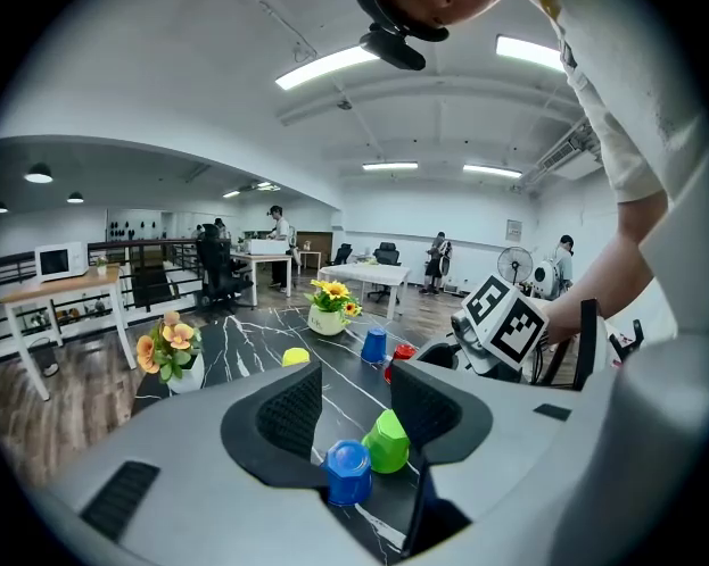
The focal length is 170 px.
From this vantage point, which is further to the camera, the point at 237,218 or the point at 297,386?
the point at 237,218

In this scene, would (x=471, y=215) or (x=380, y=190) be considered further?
(x=380, y=190)

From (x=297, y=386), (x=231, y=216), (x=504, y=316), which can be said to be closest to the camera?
(x=297, y=386)

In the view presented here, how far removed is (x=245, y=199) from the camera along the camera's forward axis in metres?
5.414

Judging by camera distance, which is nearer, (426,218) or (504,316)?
(504,316)

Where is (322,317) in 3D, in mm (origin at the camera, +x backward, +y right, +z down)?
(-529, -100, 109)

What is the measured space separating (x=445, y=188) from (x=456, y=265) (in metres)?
2.205

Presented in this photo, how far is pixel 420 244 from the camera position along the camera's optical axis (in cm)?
469.9

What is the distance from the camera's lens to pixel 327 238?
5.571m

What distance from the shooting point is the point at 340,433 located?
228 millimetres

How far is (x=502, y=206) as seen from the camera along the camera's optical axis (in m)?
3.592

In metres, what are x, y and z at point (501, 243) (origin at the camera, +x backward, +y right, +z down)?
(-3.794, 4.008, -1.052)

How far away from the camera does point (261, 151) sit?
2.428m

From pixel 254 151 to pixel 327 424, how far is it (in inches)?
145.93

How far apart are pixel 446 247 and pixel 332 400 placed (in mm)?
4741

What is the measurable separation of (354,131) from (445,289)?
4611mm

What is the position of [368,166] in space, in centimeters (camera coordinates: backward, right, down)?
(-350.0, 31.6, -269.6)

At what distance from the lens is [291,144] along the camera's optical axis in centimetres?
296.8

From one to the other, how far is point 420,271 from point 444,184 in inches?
101.81

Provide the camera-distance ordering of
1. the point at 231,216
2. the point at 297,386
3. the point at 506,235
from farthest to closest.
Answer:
the point at 231,216 > the point at 506,235 > the point at 297,386

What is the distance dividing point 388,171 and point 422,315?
4040mm

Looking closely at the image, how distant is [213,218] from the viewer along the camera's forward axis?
461.6 cm

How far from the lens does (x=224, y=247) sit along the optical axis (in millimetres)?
2302
